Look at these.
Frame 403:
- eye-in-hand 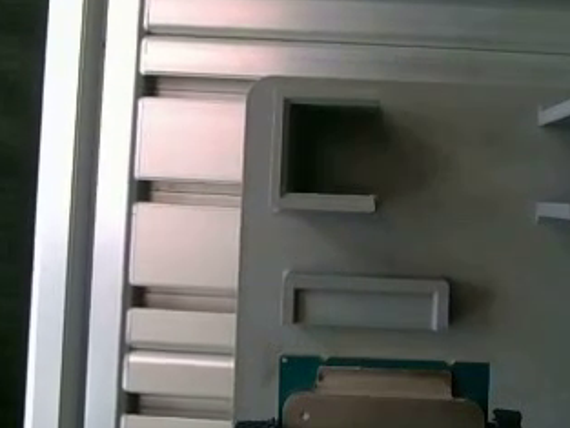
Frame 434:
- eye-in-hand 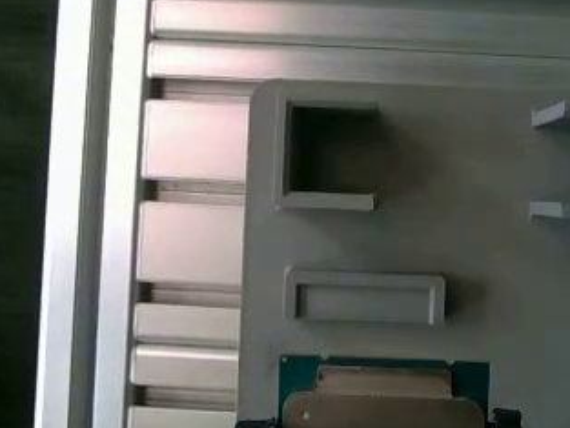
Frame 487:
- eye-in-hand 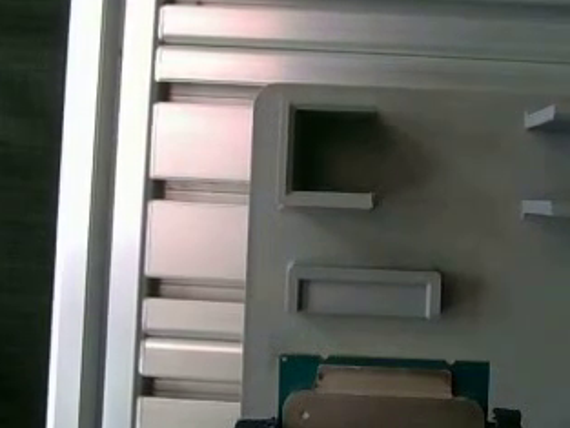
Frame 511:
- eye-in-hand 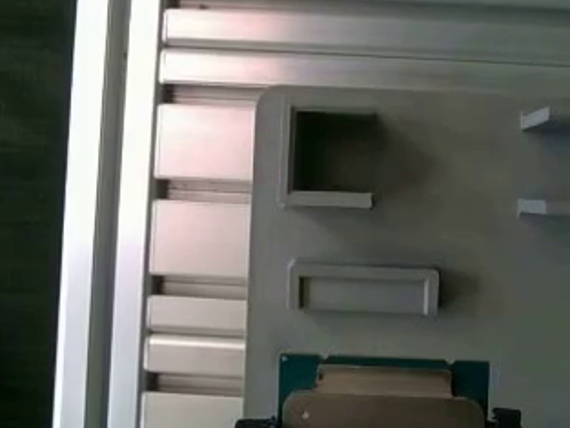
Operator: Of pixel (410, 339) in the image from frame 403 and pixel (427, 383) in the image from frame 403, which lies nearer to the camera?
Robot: Pixel (427, 383) in the image from frame 403.
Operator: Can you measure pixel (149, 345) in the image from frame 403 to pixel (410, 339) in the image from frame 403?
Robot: Around 98 mm.
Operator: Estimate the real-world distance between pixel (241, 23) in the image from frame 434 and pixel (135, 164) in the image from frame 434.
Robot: I get 69 mm.
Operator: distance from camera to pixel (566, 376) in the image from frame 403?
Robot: It's 261 mm away.
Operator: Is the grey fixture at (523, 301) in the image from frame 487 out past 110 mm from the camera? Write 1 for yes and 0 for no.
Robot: 1
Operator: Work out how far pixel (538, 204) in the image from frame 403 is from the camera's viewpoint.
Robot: About 255 mm from the camera.
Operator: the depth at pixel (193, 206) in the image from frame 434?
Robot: Its depth is about 286 mm.
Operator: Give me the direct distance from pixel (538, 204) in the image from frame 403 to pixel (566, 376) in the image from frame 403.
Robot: About 64 mm apart.
